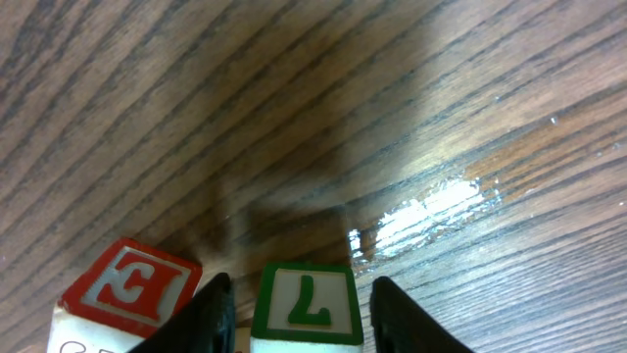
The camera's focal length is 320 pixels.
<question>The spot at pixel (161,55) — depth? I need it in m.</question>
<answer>It's roughly 0.080 m from the lens.</answer>
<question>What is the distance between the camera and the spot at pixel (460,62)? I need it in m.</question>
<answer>It's 0.078 m away.</answer>
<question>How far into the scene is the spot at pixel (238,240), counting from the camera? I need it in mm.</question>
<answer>Close to 104 mm.</answer>
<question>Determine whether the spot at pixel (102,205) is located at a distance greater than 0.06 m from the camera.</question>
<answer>yes</answer>
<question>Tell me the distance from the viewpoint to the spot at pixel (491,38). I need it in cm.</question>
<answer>Roughly 7.6 cm.</answer>
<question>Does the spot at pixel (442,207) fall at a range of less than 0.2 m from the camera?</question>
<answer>yes</answer>
